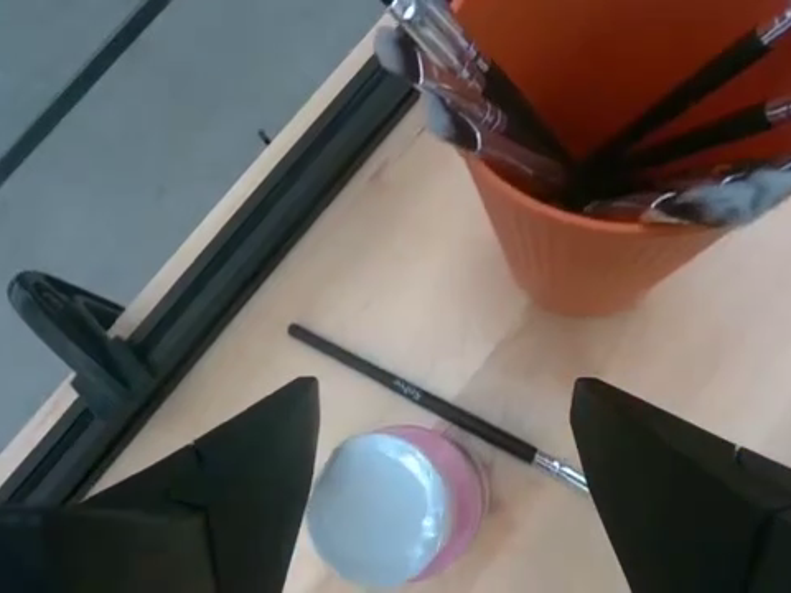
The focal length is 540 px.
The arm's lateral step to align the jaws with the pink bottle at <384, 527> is 0.014 m to the left.
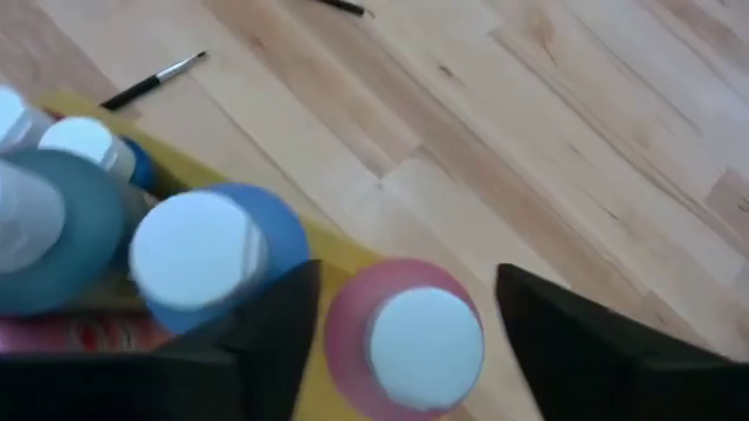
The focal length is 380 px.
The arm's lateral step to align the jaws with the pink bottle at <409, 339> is 0.003 m to the left.
